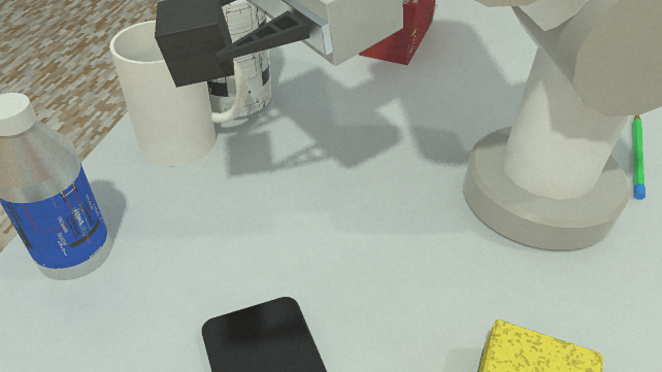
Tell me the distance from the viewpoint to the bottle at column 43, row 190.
It's 36.3 cm away.
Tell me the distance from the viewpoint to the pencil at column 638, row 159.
It's 53.6 cm away.
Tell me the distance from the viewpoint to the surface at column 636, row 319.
It's 41.1 cm away.
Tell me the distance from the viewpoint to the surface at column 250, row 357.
It's 37.0 cm away.
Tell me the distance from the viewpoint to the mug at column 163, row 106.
It's 48.1 cm away.
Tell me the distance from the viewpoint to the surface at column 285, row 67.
It's 66.3 cm away.
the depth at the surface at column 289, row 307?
40.1 cm from the camera.
